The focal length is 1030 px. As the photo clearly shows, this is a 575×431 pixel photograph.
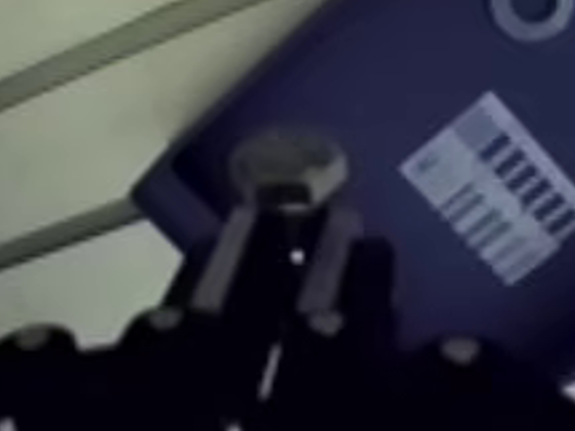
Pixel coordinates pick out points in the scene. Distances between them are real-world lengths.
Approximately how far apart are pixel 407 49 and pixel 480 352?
170mm

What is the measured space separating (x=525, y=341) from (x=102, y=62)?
157mm

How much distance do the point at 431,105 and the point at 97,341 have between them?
0.476 ft

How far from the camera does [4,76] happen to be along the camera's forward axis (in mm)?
318

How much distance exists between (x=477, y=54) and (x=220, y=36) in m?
0.076

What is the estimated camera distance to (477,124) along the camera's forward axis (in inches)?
11.32

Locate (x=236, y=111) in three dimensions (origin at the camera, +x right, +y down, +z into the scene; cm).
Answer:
(-1.5, -3.0, 29.9)

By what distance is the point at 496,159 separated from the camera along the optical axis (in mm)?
290

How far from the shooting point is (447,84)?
285 mm

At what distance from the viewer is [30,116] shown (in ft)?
1.057

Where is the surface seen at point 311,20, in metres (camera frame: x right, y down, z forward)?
(0.006, -0.051, 0.269)

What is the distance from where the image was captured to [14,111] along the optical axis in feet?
1.059

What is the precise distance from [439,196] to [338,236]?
0.139 metres

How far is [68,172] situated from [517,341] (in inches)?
5.99

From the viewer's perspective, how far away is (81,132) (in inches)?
12.63

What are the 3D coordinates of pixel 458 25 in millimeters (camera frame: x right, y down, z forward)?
(47, -52, 278)

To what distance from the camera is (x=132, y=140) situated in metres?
0.318

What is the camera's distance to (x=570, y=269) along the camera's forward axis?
11.77 inches
